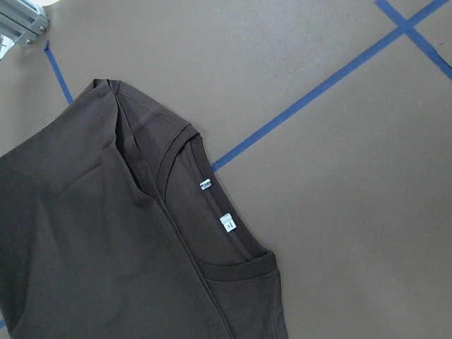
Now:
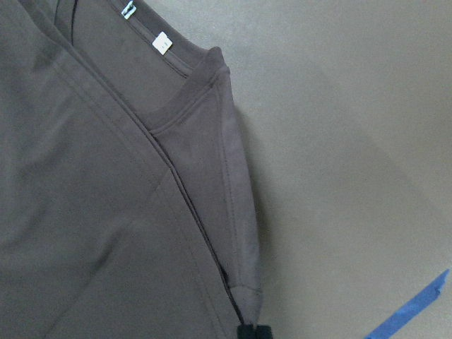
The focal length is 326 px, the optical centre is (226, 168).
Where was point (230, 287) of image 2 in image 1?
out of view
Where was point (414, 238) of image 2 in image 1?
out of view
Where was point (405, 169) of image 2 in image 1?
out of view
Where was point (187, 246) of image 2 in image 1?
out of view
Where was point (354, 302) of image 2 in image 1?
out of view
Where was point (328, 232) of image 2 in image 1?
out of view
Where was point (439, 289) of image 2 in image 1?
out of view
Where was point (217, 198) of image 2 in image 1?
out of view
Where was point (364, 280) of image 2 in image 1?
out of view
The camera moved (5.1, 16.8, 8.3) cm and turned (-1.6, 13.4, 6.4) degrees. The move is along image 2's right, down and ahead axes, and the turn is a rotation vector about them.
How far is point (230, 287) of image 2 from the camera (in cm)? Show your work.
Same point in image 1: out of view, so can't triangulate
Estimated depth ≈ 21.5 cm
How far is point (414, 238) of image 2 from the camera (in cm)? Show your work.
Same point in image 1: out of view, so can't triangulate
Estimated depth ≈ 22.9 cm
